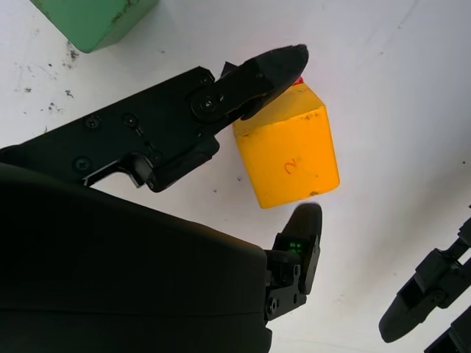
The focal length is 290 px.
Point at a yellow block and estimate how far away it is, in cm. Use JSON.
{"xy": [289, 147], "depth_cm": 14.7}
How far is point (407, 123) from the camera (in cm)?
24.6
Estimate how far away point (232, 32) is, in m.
0.206
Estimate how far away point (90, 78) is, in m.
0.219
